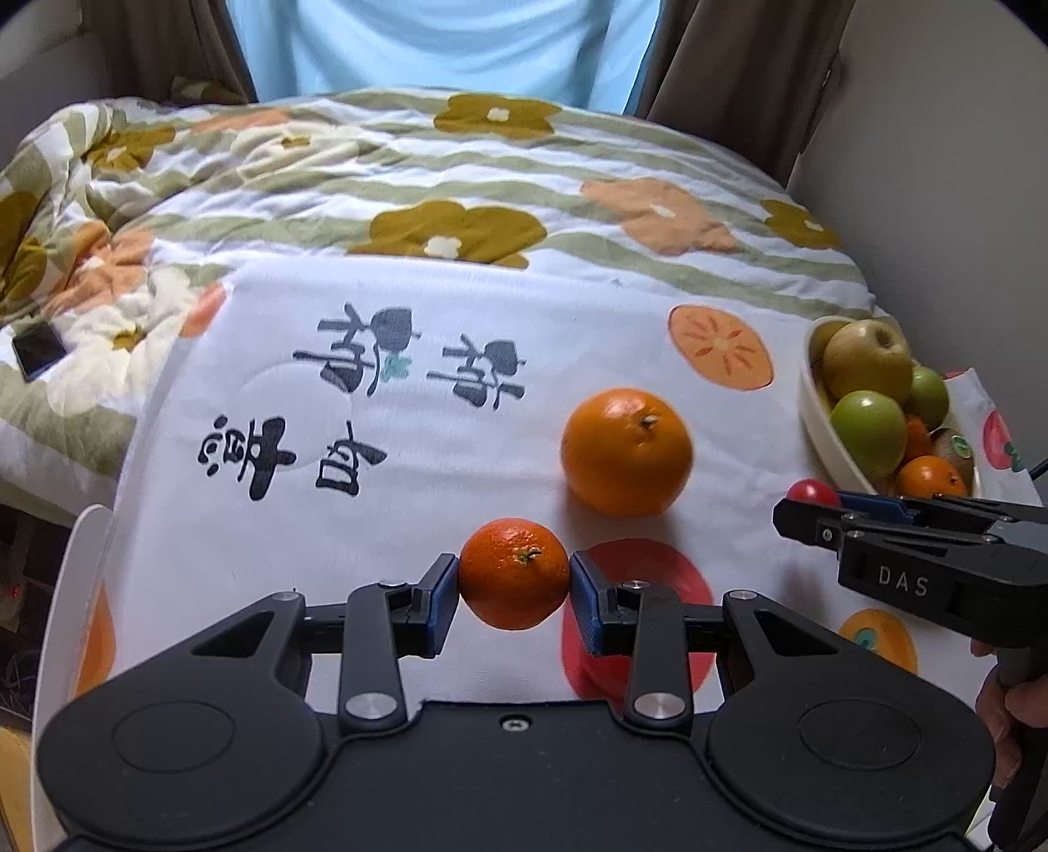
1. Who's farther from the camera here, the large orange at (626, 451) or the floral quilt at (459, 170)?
floral quilt
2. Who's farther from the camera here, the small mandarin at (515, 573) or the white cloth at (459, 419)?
white cloth
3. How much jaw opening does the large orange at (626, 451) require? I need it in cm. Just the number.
6.0
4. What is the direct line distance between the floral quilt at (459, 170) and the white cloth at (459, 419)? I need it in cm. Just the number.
70.5
